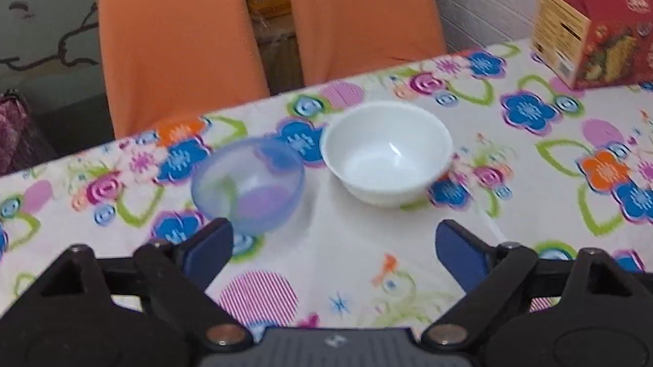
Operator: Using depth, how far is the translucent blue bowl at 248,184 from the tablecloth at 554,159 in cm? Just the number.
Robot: 32.3
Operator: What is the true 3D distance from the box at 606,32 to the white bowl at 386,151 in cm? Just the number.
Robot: 33.8
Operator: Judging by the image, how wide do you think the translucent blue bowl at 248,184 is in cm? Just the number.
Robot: 9.9
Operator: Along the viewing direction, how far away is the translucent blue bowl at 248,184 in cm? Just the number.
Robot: 36.3
